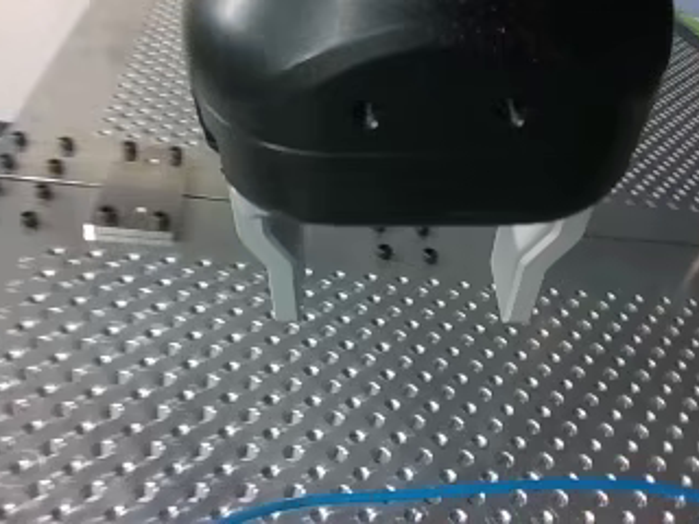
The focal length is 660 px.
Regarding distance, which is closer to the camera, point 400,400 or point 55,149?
point 400,400

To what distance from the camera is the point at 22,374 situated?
30.4 centimetres

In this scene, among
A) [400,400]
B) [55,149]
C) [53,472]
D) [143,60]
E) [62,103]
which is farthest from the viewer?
[143,60]

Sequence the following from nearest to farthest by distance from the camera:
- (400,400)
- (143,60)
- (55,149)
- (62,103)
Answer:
(400,400)
(55,149)
(62,103)
(143,60)

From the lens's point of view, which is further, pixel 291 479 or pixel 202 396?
pixel 202 396

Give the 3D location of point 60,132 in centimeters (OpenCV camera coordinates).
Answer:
(-20.3, -9.1, 47.1)

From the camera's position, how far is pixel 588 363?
0.376 metres

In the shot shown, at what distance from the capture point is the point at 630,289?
1.457 feet

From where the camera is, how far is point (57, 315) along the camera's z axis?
0.338 m

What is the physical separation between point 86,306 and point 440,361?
18.8 cm

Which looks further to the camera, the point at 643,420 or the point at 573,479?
the point at 643,420

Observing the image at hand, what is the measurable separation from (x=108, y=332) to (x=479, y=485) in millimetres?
195

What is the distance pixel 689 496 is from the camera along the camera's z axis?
313 millimetres

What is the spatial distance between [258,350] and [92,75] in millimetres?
329

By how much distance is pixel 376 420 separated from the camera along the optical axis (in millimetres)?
320

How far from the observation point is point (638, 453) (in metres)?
0.329

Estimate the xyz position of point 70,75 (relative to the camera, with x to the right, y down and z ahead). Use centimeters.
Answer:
(-22.3, -15.0, 54.0)

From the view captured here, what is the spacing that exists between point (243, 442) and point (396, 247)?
0.600ft

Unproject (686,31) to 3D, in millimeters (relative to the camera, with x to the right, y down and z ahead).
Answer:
(505, -344, 1006)

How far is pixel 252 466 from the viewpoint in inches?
11.21

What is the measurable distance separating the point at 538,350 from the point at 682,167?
339 mm

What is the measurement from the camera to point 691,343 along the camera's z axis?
40.8 centimetres

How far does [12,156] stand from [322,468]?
29.9 cm
